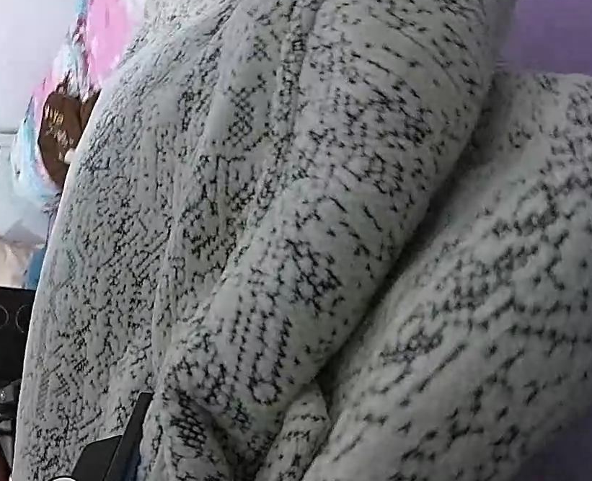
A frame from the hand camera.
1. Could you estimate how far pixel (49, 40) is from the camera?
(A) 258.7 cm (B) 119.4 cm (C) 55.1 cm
B
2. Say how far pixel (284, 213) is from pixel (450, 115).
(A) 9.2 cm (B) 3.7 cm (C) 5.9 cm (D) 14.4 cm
B
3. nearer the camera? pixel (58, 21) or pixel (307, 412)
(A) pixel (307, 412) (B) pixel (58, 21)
A
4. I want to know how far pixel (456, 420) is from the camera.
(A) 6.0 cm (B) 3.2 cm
A
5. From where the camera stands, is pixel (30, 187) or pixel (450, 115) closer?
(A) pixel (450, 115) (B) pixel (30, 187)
A
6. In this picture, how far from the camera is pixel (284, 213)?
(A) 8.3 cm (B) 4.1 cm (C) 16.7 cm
A
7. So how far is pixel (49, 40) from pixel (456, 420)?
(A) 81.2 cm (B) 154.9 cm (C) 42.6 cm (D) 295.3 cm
B
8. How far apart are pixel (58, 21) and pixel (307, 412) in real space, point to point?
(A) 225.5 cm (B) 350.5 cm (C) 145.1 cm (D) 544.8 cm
C
